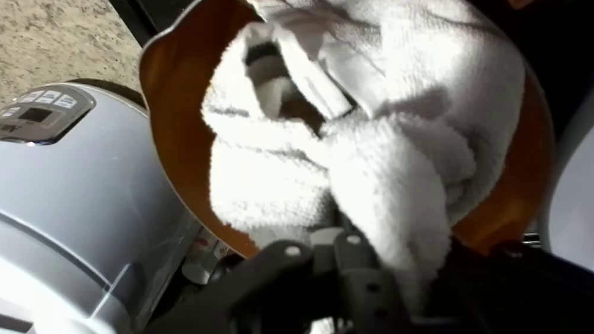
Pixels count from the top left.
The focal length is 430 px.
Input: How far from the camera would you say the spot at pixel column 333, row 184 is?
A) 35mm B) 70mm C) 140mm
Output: C)
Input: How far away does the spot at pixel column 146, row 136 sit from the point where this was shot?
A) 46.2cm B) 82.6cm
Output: A)
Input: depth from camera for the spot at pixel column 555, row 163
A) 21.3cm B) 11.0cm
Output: A)
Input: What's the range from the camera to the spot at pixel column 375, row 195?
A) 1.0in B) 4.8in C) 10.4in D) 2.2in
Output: B)
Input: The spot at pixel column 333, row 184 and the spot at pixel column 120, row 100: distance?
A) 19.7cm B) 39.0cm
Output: B)
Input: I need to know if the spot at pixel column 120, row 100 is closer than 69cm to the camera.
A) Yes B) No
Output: A)
